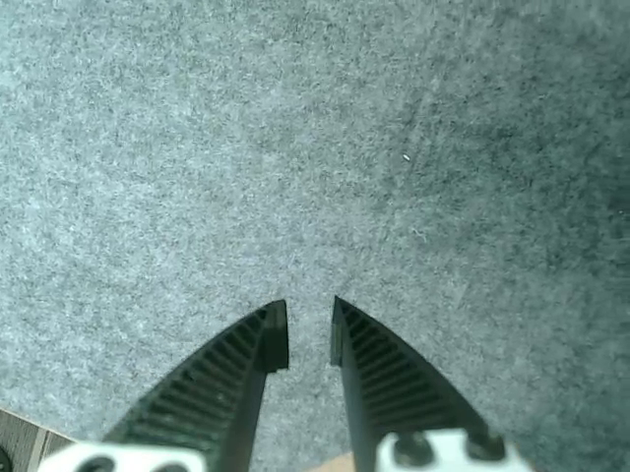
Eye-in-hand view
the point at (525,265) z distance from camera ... 21.5 cm
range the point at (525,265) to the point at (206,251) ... 16.0 cm
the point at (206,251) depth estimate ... 23.4 cm
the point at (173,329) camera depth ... 24.4 cm
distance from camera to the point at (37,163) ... 23.7 cm
